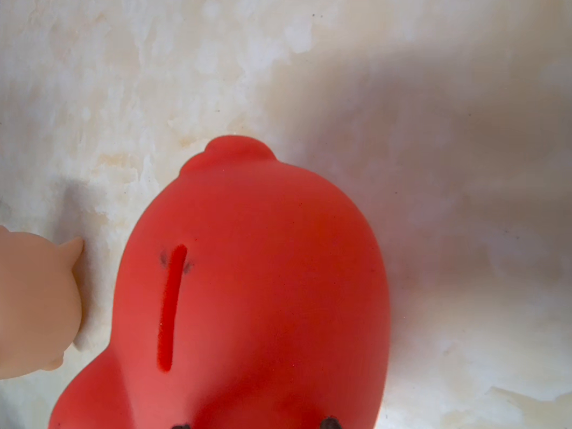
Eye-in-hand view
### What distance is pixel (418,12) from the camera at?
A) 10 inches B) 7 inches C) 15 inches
B

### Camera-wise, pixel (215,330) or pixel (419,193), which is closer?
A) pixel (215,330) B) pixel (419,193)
A

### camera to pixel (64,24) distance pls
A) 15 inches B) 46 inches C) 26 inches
A

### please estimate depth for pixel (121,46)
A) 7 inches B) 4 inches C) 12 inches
C

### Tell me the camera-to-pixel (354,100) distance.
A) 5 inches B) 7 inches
B

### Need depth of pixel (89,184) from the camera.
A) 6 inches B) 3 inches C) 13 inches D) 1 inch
C

